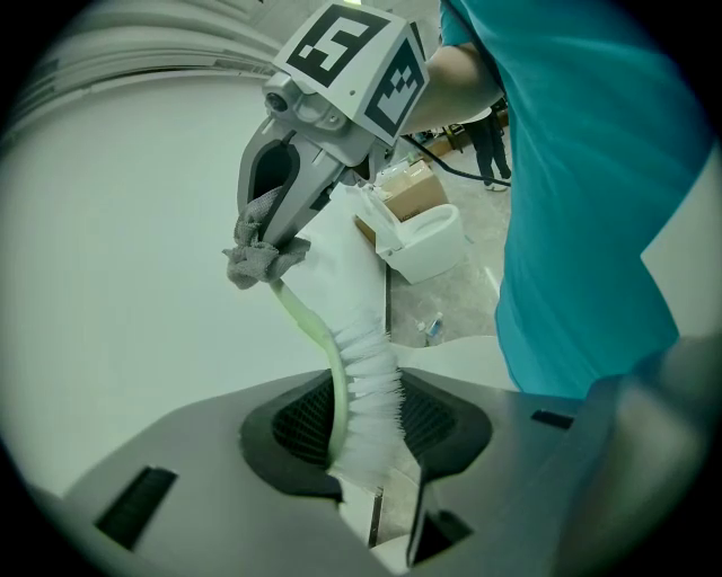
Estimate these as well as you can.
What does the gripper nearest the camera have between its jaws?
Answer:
It is holding a brush with a pale green handle and white bristles.
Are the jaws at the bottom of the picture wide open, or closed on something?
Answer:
Closed on something
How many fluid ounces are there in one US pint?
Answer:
16 US fluid ounces
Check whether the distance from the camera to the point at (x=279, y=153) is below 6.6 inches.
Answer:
yes
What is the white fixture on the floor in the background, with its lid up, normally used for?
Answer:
It looks like a toilet, which people use to relieve themselves and flush the waste away.
